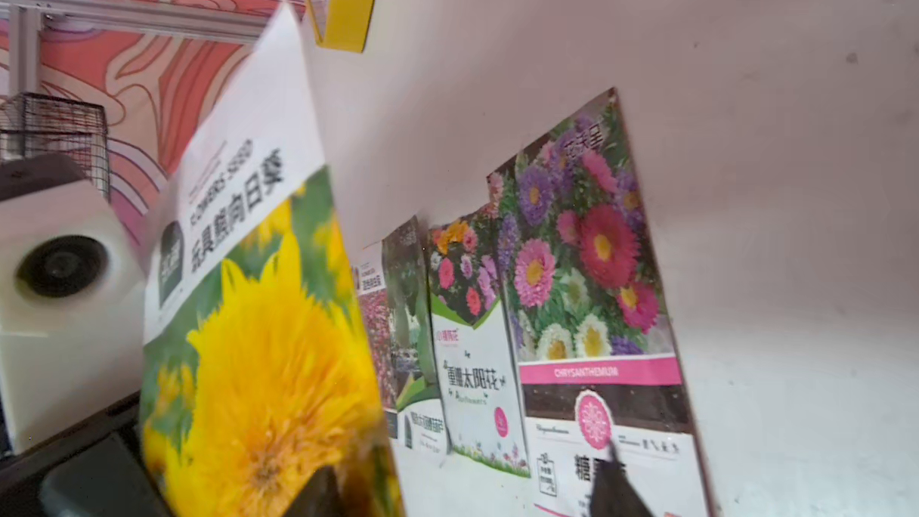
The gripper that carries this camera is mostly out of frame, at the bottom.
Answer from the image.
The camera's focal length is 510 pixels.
> From where this photo was taken, how far away is the sunflower packet near column 260, row 384?
~0.110 metres.
> The sunflower packet near column 260, row 384 sits on which side of the fingers, left or right?
Left.
> Say how far the tool tip is from the mixed-flower packet near column 471, row 343.
~0.249 metres.
